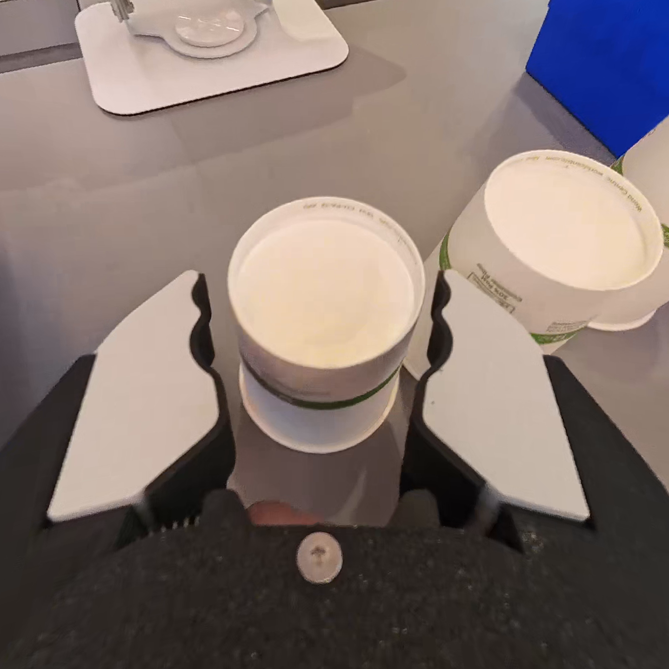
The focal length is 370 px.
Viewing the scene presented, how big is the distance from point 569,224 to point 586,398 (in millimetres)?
78

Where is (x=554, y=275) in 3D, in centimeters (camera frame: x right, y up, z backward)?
(7.0, 2.0, -12.1)

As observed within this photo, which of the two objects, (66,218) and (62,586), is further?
(66,218)

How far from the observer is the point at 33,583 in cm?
5.3

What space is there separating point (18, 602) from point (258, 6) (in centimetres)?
45.2

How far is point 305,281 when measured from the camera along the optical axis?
116 millimetres

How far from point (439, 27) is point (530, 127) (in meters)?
0.154

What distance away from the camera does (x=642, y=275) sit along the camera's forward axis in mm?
123

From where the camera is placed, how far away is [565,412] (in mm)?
77

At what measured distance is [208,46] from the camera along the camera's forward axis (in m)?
0.303

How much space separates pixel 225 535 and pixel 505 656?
0.036 meters

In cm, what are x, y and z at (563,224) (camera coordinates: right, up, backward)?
(8.0, 3.9, -13.0)

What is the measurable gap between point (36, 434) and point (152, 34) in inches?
15.31

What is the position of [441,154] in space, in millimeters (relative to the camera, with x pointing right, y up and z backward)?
(84, 144, -285)

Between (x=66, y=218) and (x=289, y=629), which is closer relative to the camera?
(x=289, y=629)

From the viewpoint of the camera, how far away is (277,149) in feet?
0.908

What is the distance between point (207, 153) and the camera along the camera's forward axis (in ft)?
0.891

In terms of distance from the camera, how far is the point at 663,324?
0.241 meters

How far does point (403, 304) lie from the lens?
0.116 m

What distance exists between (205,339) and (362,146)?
24.5cm
